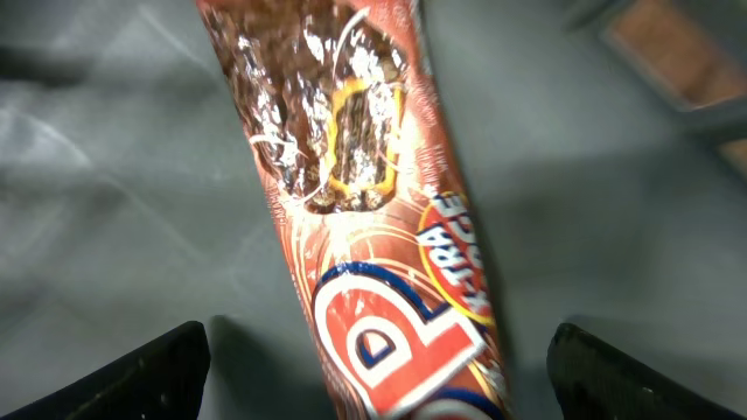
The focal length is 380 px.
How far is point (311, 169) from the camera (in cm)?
8.3
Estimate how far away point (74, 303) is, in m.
0.099
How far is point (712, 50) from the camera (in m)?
0.086
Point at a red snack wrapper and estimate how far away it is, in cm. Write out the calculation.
Position in the image: (322, 57)
Edges: (277, 228), (461, 182)
Size in the image = sqrt((461 - 277)^2 + (228 - 182)^2) = 190 px
Actual size ≈ 4.4 cm
Depth = focal length * actual size / size in the image = 380 * 4.4 / 190 = 8.8 cm
